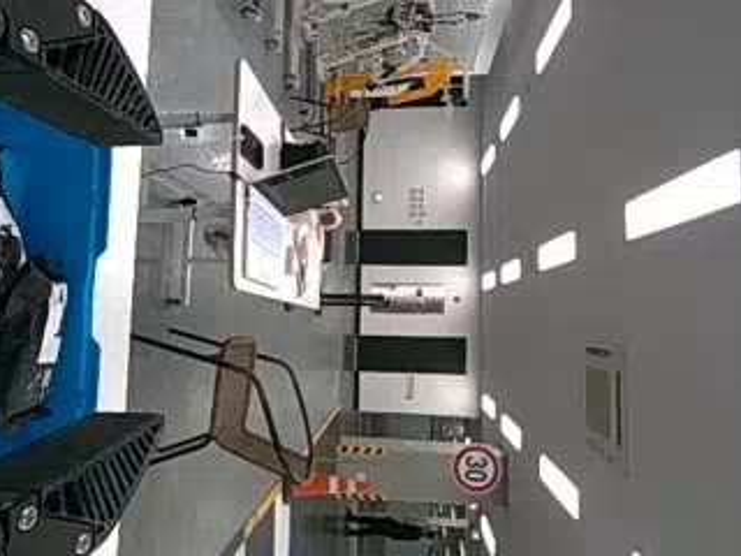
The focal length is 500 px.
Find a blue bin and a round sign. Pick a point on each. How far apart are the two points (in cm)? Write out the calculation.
Blue bin: at (54, 167), depth ≈ 46.2 cm
Round sign: at (478, 469), depth ≈ 465.5 cm
Gap across the image ≈ 242.9 cm
Depth gap = 465.5 − 46.2 = 419.3 cm
Distance = √(gap across the image² + depth gap²) = √(242.9² + 419.3²) = 484.6 cm
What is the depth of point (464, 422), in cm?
986.4
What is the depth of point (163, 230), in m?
2.315
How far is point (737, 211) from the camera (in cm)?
248.1
